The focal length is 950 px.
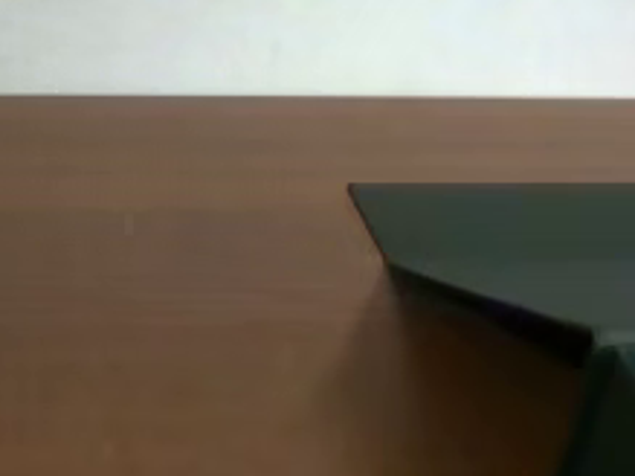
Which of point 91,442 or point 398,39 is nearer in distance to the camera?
point 91,442

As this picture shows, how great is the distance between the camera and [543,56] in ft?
2.21

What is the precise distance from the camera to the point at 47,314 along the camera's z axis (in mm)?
398

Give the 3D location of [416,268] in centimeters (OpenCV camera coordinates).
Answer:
(4.4, 1.4, 46.1)

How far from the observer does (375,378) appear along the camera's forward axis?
0.40 meters

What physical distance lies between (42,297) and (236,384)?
100 mm

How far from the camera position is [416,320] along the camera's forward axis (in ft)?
1.44

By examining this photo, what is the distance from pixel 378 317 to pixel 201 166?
6.16 inches

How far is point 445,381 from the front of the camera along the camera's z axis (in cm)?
40.4

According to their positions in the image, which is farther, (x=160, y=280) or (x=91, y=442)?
(x=160, y=280)

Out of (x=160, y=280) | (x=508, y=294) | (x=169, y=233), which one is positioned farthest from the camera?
(x=169, y=233)

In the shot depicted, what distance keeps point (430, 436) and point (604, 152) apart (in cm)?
31.3

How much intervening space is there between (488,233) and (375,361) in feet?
0.45

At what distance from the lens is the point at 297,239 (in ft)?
1.59

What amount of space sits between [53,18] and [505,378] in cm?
34.9

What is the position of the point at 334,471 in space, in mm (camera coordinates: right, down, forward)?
(5, 84, 348)

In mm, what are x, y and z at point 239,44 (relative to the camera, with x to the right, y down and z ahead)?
(-52, -125, 611)

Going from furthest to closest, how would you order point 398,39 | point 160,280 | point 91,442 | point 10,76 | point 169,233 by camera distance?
point 398,39, point 10,76, point 169,233, point 160,280, point 91,442

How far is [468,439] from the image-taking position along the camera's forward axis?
1.227 feet

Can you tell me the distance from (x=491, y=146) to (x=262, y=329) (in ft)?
0.83

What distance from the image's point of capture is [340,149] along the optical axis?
22.90 inches

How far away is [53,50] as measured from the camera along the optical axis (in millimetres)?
580

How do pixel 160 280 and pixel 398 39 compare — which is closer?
pixel 160 280
